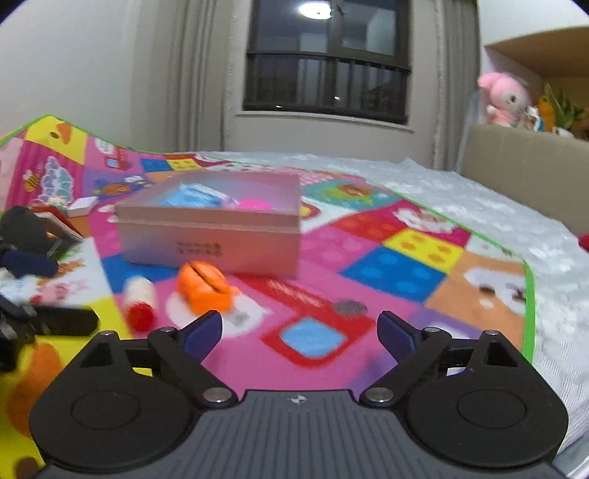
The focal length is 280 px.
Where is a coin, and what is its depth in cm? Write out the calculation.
Location: (348, 306)
Edges: (333, 308), (367, 308)
Span in the image = 367 - 333 = 34 px
Actual span ≈ 2.9 cm
Distance from the camera = focal length × actual span / span in the image = 280 × 2.9 / 34 = 23.9 cm
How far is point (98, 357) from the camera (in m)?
0.068
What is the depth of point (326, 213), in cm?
45.1
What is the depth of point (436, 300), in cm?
23.5
